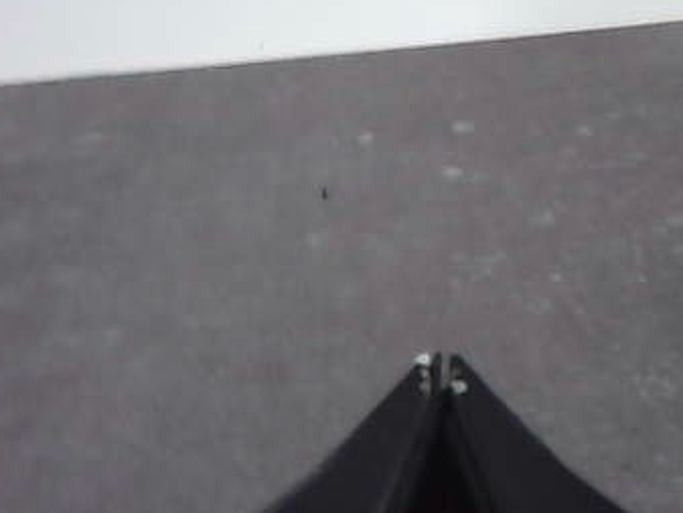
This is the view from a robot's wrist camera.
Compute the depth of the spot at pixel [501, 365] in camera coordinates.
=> ~38.6 cm
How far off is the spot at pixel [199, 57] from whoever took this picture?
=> ~79.6 cm
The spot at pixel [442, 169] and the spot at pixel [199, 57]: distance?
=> ~31.7 cm
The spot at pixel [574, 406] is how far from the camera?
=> ~35.7 cm
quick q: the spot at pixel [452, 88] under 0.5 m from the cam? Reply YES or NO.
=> NO
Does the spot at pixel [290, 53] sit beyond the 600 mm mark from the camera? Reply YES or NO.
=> YES
